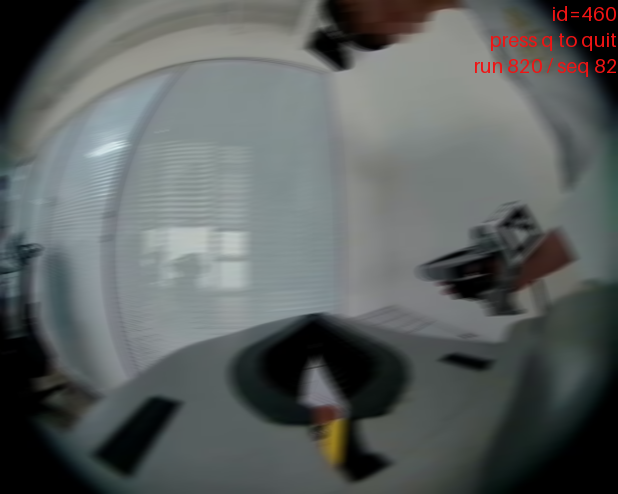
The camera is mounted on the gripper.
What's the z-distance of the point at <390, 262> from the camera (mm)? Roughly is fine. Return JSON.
{"answer_mm": 673}
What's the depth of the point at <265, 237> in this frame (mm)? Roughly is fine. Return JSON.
{"answer_mm": 523}
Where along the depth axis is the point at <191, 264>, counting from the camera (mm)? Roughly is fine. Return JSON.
{"answer_mm": 440}
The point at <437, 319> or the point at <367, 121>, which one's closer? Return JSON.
{"answer": "point at <437, 319>"}
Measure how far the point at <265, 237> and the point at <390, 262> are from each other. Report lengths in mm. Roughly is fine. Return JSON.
{"answer_mm": 598}
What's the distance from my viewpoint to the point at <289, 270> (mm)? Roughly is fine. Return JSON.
{"answer_mm": 543}
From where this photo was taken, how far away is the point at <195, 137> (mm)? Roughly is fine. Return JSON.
{"answer_mm": 444}
